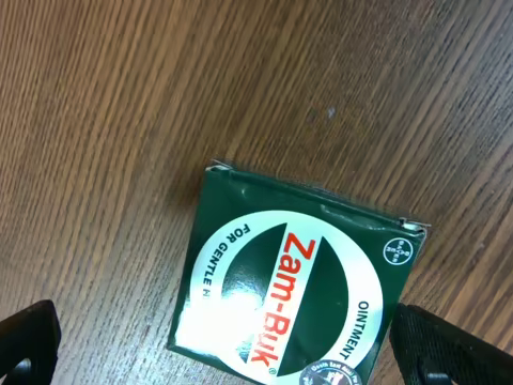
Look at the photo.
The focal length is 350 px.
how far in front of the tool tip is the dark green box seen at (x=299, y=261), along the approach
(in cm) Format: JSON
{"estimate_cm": 0.9}
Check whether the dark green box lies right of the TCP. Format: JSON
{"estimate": true}
